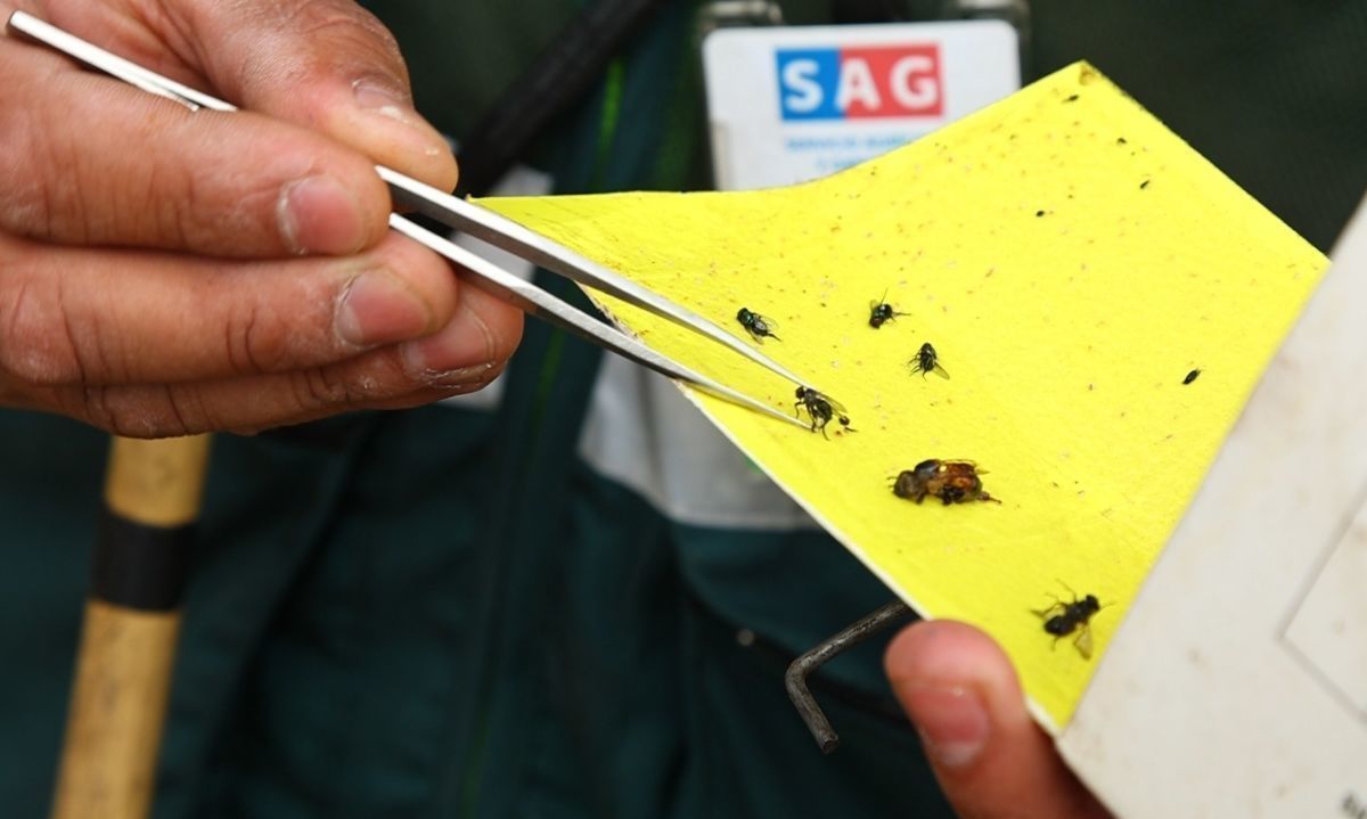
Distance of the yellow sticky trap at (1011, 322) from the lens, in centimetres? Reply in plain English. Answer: The z-distance from the camera to the yellow sticky trap at (1011, 322) is 30.7 cm.
